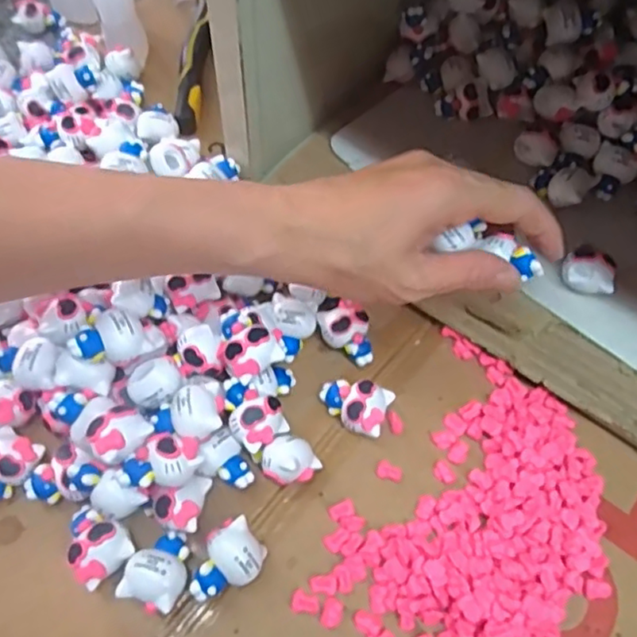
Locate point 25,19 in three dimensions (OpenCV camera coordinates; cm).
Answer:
(-21.8, -22.3, 45.9)

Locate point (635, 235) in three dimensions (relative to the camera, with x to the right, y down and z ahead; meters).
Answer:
(0.188, -0.049, 0.365)

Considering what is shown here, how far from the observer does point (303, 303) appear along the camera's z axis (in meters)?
0.331

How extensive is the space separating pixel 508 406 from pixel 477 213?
0.360 ft

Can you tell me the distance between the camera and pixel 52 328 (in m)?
0.290

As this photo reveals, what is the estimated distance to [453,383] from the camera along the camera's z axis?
0.333m

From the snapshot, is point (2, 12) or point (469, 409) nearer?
point (469, 409)

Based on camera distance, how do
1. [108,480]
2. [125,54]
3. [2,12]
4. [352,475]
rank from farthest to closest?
[2,12] > [125,54] > [352,475] > [108,480]

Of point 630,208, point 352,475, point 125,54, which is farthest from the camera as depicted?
point 125,54

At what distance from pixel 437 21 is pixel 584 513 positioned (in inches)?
12.25

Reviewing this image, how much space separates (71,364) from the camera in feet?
0.932

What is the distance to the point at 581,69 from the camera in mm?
383

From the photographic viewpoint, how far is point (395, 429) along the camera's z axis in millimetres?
315

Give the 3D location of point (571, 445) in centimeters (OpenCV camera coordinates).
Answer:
(12.8, 6.4, 31.1)

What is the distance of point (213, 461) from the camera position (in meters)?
0.285

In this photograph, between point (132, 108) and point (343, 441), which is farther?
point (132, 108)

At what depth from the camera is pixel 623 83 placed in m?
0.361

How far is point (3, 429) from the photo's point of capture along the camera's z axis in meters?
0.294

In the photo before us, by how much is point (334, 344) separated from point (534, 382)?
10.6 centimetres

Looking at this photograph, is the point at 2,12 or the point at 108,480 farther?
the point at 2,12

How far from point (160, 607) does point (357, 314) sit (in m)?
0.166

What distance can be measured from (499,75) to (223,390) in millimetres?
267

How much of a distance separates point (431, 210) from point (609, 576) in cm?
18.7
